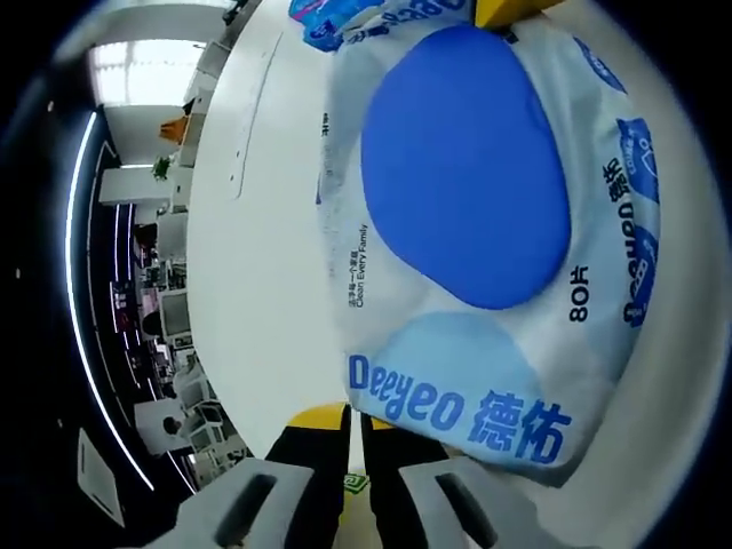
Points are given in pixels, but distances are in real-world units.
A straight line from the point at [237, 185] to the point at [297, 152] would be 0.149 m long.
A straight line from the point at [294, 238] to the point at [342, 140] would be 0.088 m long.
A straight line from the point at [293, 327] to the point at [391, 392] would be 0.118 m long.
The z-distance from the camera to the point at [297, 152] is 0.160 m.
Seen from the camera, the point at [434, 158] lies at a depth of 0.069 m.
The nearer to the camera, of the point at [342, 140] and the point at [237, 185], is the point at [342, 140].
